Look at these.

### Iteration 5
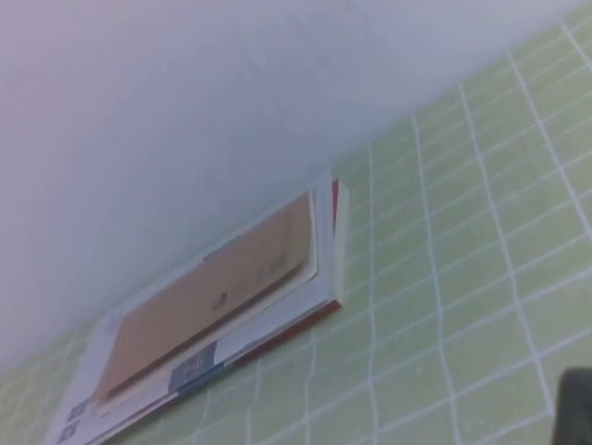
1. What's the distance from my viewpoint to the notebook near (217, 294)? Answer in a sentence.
The z-distance from the camera to the notebook near (217, 294) is 26.4 in.

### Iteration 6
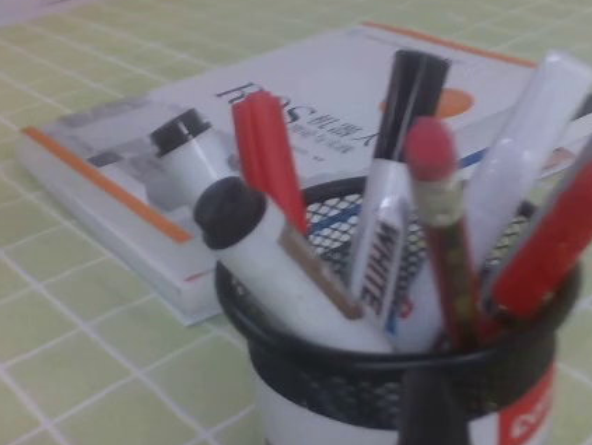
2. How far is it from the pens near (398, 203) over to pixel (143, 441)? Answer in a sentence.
The distance from the pens near (398, 203) to pixel (143, 441) is 5.5 in.
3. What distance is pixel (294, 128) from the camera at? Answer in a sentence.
Relative to the camera, pixel (294, 128) sits at a depth of 18.2 in.
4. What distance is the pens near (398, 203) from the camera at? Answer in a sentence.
The z-distance from the camera to the pens near (398, 203) is 9.3 in.
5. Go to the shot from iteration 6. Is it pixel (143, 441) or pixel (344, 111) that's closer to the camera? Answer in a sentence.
Between pixel (143, 441) and pixel (344, 111), the one closer to the camera is pixel (143, 441).
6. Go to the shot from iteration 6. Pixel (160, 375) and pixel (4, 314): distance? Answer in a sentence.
The distance from pixel (160, 375) to pixel (4, 314) is 3.7 in.
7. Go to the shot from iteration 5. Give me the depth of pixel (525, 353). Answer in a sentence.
Looking through the camera, pixel (525, 353) is about 16.9 in away.
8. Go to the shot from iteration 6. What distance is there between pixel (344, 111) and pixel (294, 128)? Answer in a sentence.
The straight-line distance between pixel (344, 111) and pixel (294, 128) is 1.4 in.
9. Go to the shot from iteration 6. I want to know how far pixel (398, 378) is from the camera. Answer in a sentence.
The range from the camera to pixel (398, 378) is 7.2 in.
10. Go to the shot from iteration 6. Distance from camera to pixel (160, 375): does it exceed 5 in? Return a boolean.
True
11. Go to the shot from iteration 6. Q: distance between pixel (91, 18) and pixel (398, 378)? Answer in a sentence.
Between pixel (91, 18) and pixel (398, 378), the distance is 28.9 in.
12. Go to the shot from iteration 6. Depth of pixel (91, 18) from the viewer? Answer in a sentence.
Pixel (91, 18) sits 33.2 in from the camera.
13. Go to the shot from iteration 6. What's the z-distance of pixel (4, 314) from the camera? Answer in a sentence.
The camera is separated from pixel (4, 314) by 15.3 in.
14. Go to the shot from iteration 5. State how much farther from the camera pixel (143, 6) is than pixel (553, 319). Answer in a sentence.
The extra depth of pixel (143, 6) over pixel (553, 319) is 12.4 in.
